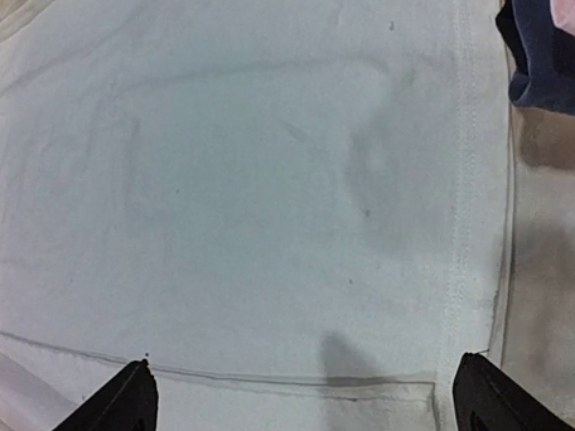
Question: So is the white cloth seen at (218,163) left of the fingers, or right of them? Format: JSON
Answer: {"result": "left"}

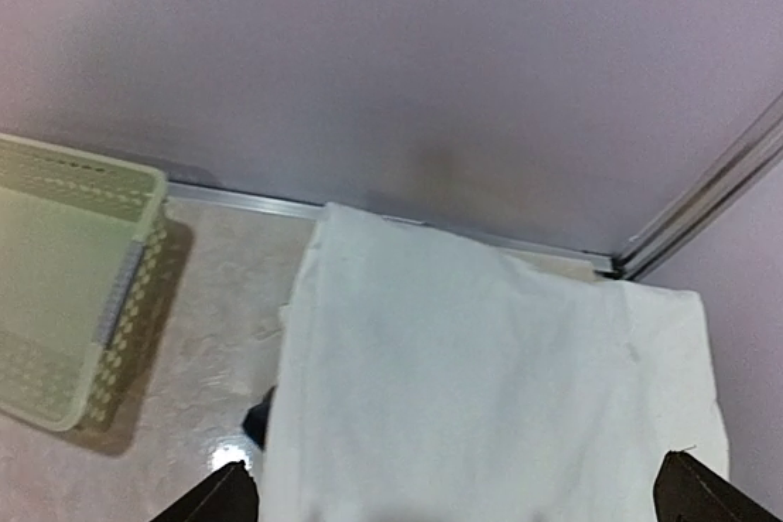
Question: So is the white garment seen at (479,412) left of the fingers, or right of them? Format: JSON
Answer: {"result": "right"}

